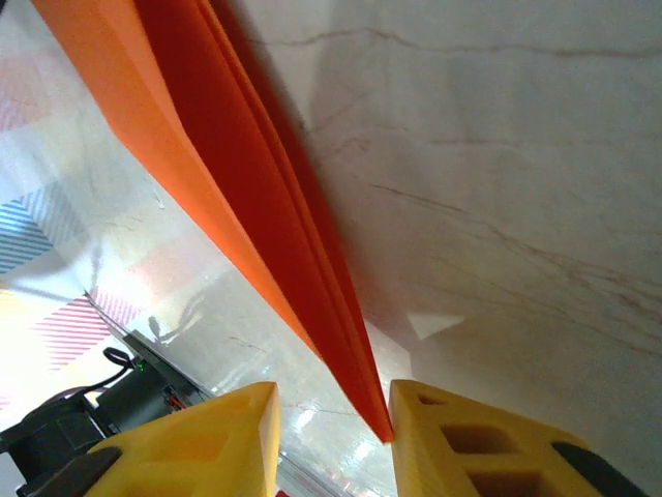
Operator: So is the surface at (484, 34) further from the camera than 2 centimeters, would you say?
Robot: yes
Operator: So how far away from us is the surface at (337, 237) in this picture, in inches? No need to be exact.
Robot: 3 inches
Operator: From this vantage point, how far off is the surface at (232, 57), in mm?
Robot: 74 millimeters
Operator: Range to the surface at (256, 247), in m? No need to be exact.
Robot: 0.08 meters
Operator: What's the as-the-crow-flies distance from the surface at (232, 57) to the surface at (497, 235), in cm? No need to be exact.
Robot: 6 centimeters
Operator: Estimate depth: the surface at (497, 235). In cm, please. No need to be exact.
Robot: 6 centimeters
